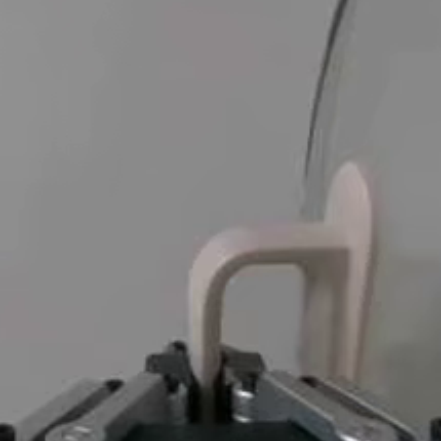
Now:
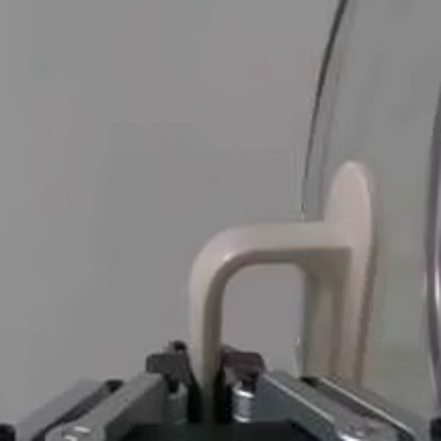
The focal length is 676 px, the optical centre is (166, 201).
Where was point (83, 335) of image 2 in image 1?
out of view
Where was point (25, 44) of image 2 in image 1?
out of view
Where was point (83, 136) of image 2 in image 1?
out of view
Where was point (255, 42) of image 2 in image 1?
out of view
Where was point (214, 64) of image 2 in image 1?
out of view
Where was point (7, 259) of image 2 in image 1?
out of view
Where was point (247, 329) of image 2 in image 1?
out of view
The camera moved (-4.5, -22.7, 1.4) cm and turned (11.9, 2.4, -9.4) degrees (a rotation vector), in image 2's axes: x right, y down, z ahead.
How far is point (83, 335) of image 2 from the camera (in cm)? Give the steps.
Match in image 1: out of view, so can't triangulate
Estimated depth: about 56.4 cm
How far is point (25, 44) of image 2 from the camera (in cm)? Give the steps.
Match in image 1: out of view, so can't triangulate
Estimated depth: about 52.7 cm
